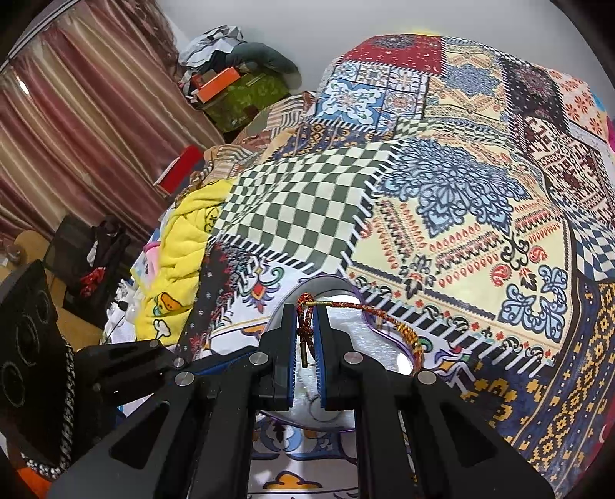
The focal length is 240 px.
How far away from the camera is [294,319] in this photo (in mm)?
106

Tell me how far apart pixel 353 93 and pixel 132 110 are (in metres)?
1.678

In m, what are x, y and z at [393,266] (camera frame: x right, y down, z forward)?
(0.062, 0.008, 0.151)

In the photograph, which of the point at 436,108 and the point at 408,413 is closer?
the point at 408,413

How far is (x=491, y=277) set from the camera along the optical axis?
4.20 inches

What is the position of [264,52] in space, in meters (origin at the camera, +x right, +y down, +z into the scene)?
(-0.216, -1.218, 1.033)

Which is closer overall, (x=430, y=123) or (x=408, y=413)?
(x=408, y=413)

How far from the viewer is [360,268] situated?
16.9 cm

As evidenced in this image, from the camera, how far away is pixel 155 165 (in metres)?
1.406

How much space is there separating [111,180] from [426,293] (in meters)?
1.815

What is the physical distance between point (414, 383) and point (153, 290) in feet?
1.694

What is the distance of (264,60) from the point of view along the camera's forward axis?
1.088 m

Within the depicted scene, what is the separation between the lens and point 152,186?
1.390 meters

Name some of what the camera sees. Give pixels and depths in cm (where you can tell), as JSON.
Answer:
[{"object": "braided cord bracelet", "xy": [306, 326]}, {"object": "box", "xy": [368, 337], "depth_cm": 12.6}]

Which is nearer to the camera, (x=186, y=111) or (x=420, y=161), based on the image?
(x=420, y=161)

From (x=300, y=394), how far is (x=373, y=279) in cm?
9.1

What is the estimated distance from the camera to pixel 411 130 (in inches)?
11.03

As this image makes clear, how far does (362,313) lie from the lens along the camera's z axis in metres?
0.136
